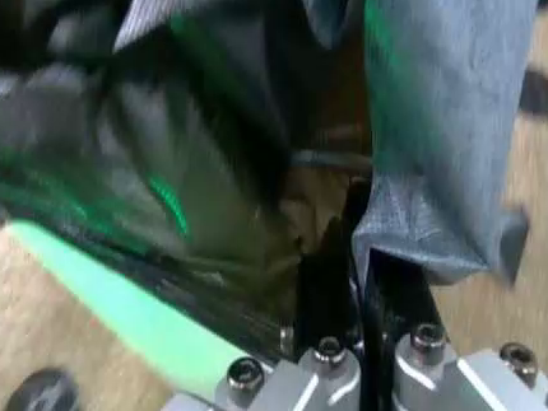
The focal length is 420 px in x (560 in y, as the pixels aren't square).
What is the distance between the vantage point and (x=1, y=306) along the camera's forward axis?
0.41 metres

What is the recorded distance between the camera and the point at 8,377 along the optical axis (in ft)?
1.24

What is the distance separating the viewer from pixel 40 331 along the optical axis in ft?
1.29

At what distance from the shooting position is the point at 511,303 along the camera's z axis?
324mm

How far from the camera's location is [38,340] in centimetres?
39.0

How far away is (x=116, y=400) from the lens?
354 mm

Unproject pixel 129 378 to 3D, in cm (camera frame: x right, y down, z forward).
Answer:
(-12.5, 11.3, 36.2)

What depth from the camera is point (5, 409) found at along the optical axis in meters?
0.36

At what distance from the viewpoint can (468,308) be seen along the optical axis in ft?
1.08

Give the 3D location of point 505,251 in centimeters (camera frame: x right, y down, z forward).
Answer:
(20.2, 3.0, 34.6)

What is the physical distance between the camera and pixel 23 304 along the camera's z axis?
1.346 ft
